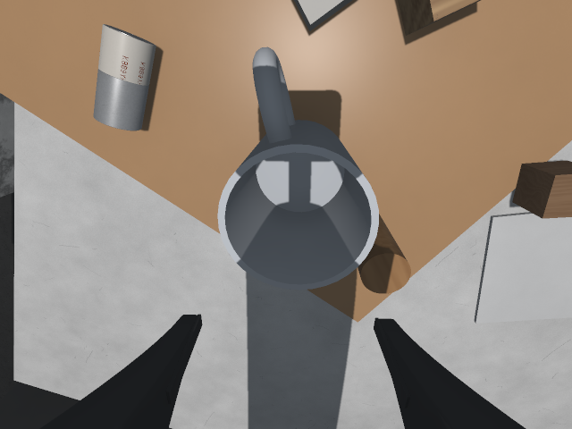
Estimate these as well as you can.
In the approach direction, what's the distance between the fingertips and the tile near (525, 269)? That'd be 0.104 metres.
Tell me whether the point at (246, 151) sits left of the fingers. Yes
Is the fingertip distance to the battery near (122, 79) shorter than 0.078 metres? No
